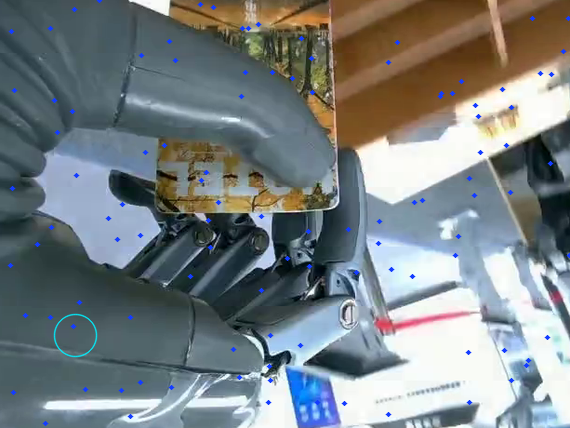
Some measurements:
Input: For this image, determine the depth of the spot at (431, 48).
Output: 195 mm
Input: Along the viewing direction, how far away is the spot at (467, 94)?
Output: 205 mm
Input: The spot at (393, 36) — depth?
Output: 203 mm
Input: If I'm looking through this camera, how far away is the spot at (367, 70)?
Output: 204 mm
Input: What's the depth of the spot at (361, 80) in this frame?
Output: 210 mm
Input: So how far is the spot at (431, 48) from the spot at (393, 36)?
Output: 21 mm
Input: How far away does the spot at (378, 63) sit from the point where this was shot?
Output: 202 mm
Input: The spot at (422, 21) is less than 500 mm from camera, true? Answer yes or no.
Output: Yes
